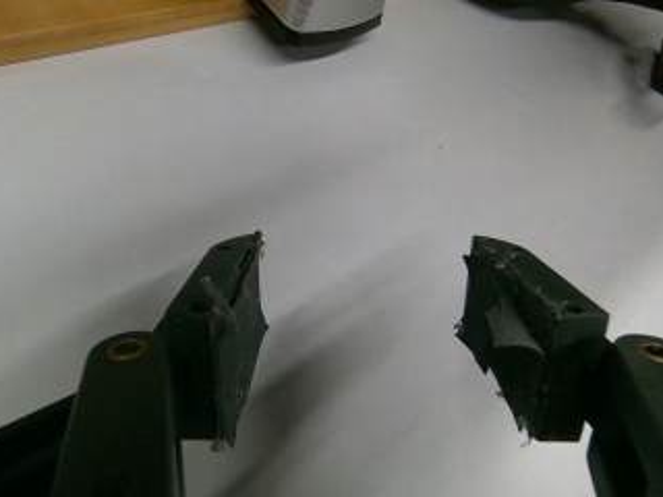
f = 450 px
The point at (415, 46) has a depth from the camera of 8.3 in.
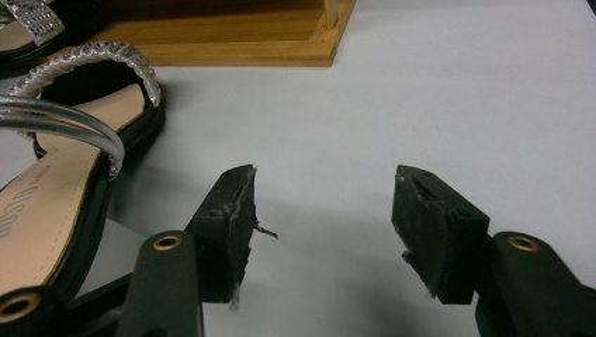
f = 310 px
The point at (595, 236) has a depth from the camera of 4.5 in.
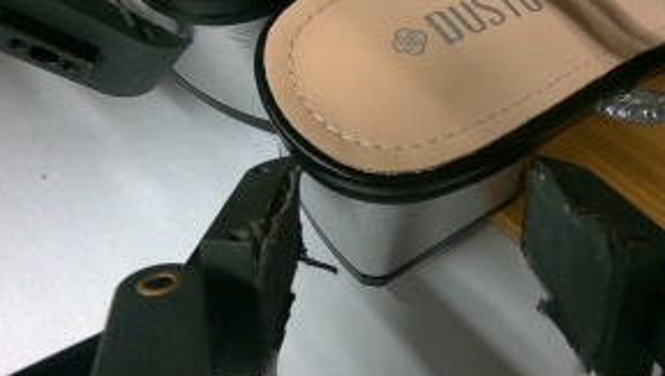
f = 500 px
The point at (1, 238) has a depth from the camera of 6.3 in.
